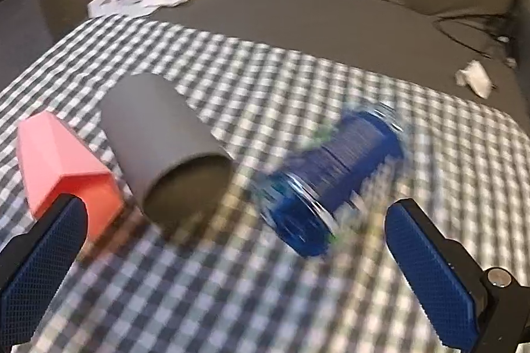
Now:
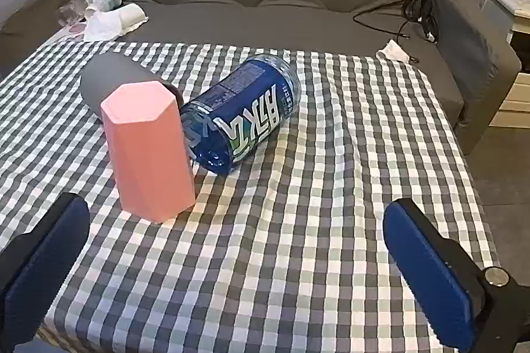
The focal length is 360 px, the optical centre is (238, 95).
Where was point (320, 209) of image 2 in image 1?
[406, 313]
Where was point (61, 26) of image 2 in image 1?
out of view
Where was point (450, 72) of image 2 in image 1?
[525, 108]
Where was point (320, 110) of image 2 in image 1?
[423, 173]
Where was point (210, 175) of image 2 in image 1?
[289, 253]
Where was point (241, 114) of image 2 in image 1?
[348, 200]
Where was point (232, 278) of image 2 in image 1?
out of view
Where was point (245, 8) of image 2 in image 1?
out of view
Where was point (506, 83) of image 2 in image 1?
out of view
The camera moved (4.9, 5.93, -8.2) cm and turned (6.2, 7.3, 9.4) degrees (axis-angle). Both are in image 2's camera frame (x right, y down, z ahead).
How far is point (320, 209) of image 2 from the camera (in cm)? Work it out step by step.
Same point in image 1: (406, 313)
Lens distortion: too large to triangulate
Estimated depth: about 27.3 cm
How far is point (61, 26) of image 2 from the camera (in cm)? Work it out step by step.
Same point in image 1: out of view, so can't triangulate
Estimated depth: about 106.9 cm
